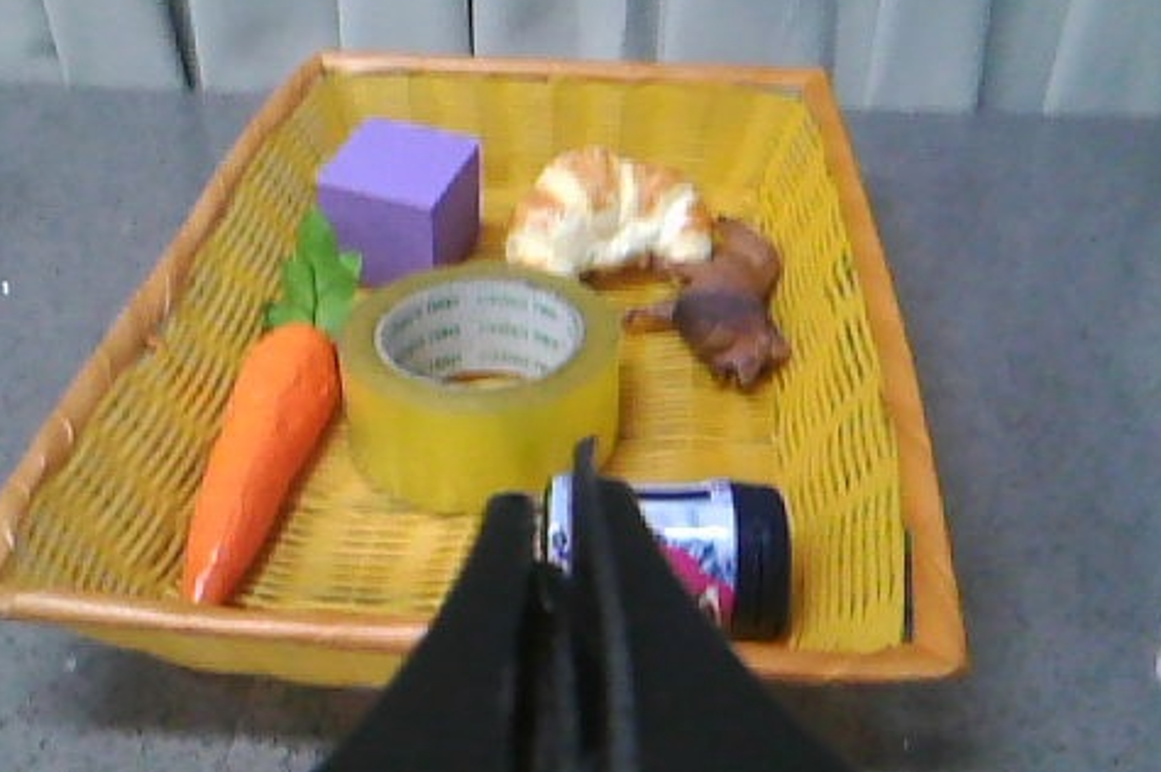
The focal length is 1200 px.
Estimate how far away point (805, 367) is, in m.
0.496
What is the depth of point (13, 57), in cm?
82.9
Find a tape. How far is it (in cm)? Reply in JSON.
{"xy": [480, 365], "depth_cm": 52.0}
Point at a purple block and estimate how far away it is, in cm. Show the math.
Pixel: (404, 182)
Edge pixels: (318, 201), (477, 201)
Span in the image = 477 - 318 = 159 px
Real span ≈ 7.8 cm
Distance from the camera = focal length * real span / span in the image = 1200 * 7.8 / 159 = 58.9 cm
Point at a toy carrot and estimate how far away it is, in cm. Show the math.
Pixel: (284, 401)
Edge pixels: (229, 395), (320, 431)
Span in the image = sqrt((320 - 229)^2 + (431 - 395)^2) = 98 px
Real span ≈ 3.7 cm
Distance from the camera = focal length * real span / span in the image = 1200 * 3.7 / 98 = 45.3 cm
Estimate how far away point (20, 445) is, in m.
0.501
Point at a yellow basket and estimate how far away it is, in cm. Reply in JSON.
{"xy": [76, 548], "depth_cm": 39.0}
